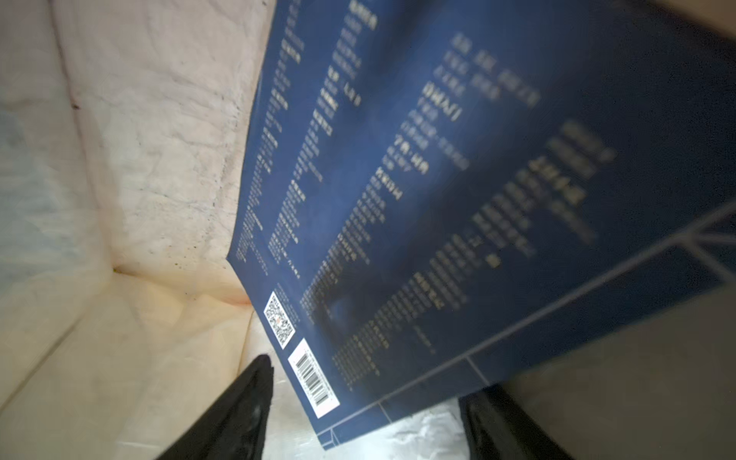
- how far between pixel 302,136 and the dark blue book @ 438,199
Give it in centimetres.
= 6
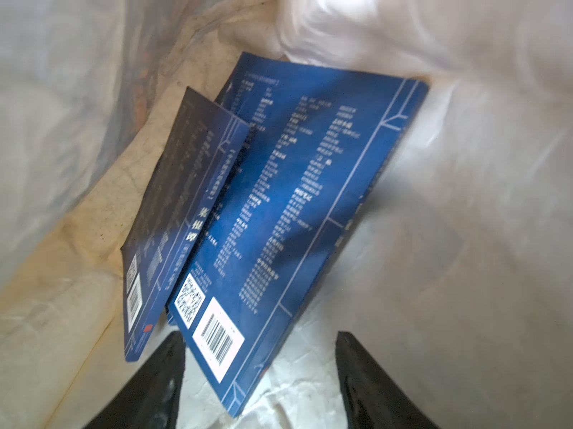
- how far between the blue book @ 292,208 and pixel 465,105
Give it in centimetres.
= 10
